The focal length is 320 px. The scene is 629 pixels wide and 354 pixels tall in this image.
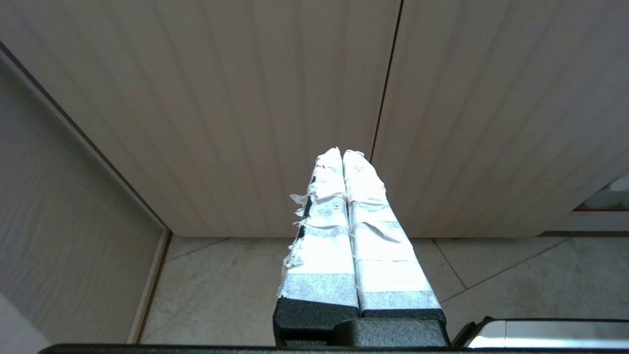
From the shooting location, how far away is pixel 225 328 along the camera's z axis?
2.225 ft

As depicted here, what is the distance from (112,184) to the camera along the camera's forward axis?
589 millimetres

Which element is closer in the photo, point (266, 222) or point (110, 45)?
point (110, 45)

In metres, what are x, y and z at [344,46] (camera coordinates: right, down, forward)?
(0.029, -0.140, 0.333)

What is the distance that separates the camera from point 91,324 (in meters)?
0.54

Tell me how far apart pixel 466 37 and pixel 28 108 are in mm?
546

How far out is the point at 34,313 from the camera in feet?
1.42

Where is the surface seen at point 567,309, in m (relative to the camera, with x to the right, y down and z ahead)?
(0.547, 0.280, 0.692)

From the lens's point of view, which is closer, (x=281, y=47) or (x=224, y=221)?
(x=281, y=47)

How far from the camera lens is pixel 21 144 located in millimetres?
413

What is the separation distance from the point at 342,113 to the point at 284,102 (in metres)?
0.08

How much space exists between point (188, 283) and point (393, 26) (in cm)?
68.3

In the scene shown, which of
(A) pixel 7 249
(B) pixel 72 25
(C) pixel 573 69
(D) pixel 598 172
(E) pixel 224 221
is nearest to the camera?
(B) pixel 72 25

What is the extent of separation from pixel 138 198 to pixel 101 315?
0.718 ft

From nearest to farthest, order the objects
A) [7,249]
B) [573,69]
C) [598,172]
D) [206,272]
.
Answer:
[573,69] → [7,249] → [598,172] → [206,272]

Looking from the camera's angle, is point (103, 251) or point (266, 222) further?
point (266, 222)

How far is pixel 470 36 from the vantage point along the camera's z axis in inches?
12.65

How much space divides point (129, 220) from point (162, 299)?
0.664 feet

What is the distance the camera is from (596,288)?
2.349 feet

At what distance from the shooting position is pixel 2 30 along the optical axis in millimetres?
326

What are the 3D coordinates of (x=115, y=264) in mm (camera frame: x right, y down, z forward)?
(-380, 158, 597)

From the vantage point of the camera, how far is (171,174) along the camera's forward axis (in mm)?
531

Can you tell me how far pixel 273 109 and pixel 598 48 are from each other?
0.36m
